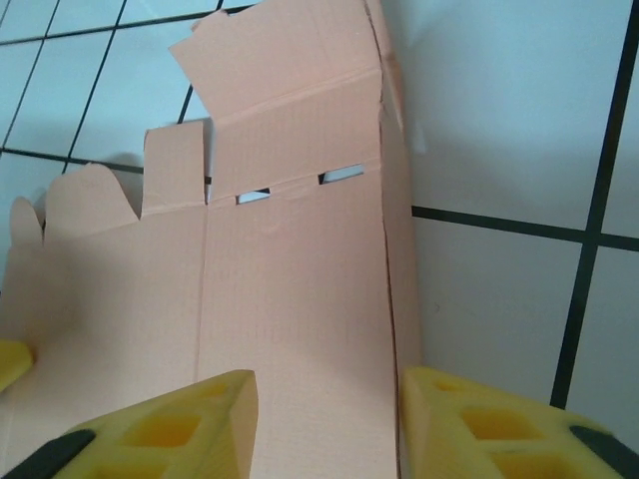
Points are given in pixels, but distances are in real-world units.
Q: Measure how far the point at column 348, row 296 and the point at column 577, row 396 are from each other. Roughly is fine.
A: 8 centimetres or so.
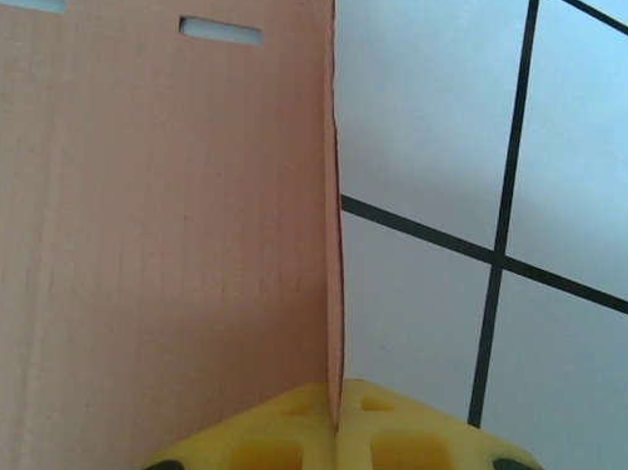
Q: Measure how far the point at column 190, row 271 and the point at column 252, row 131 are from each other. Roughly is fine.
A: 4 centimetres or so.
